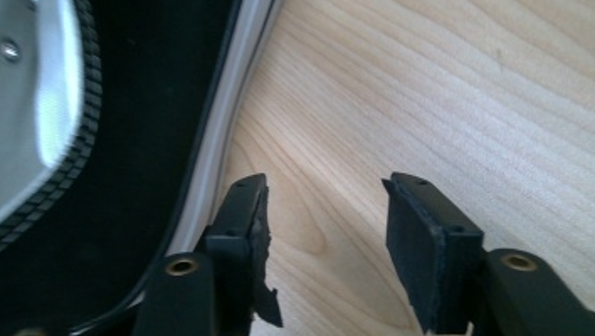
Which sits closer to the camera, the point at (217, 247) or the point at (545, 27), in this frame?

point at (217, 247)

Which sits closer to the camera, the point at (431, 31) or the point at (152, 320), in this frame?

point at (152, 320)

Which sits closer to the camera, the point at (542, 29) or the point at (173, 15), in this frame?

point at (173, 15)

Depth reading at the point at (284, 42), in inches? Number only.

6.3

